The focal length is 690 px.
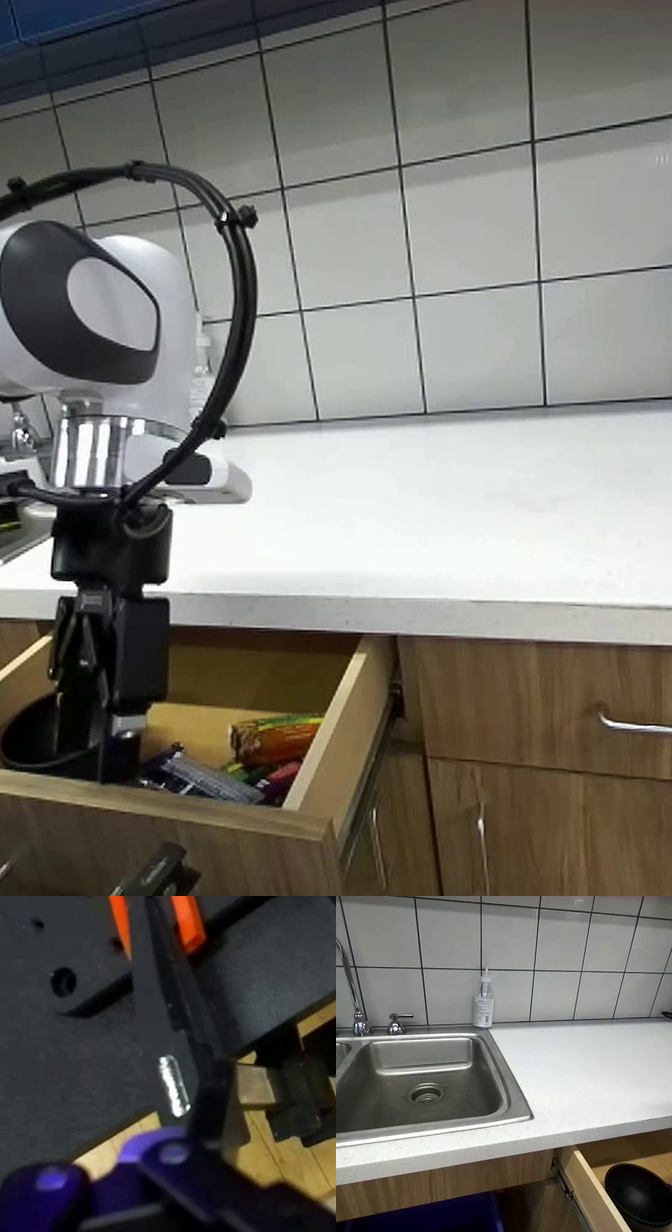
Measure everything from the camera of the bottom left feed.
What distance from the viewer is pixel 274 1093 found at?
28.2 centimetres

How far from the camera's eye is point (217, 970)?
25.6 centimetres

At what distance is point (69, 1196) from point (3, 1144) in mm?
192

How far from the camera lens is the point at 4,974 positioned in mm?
298

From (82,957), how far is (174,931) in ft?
0.14

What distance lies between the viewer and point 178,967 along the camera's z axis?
9.08 inches

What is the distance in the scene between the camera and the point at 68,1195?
0.11 metres

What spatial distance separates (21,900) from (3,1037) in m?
0.06

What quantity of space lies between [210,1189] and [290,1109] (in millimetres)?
197

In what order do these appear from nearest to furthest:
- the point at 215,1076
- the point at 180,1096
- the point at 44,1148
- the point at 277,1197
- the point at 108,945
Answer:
the point at 277,1197 → the point at 215,1076 → the point at 180,1096 → the point at 108,945 → the point at 44,1148

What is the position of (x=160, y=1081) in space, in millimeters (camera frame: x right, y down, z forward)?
(-2, 5, 214)

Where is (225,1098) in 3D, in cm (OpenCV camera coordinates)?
(1.2, 0.7, 13.8)

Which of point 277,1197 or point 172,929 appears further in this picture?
point 172,929

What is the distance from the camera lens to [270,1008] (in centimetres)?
24.7

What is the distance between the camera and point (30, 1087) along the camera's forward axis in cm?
29.0

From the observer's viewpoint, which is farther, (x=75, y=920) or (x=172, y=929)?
(x=75, y=920)

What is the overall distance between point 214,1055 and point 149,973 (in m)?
0.03

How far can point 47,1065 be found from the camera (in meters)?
0.29

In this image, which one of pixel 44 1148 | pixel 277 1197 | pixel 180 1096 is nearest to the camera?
pixel 277 1197

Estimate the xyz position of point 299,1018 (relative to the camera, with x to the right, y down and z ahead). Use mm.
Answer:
(48, -16, 250)

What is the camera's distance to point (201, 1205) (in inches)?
3.98

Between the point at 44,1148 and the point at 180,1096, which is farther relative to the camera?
the point at 44,1148

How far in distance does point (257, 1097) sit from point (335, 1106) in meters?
0.07
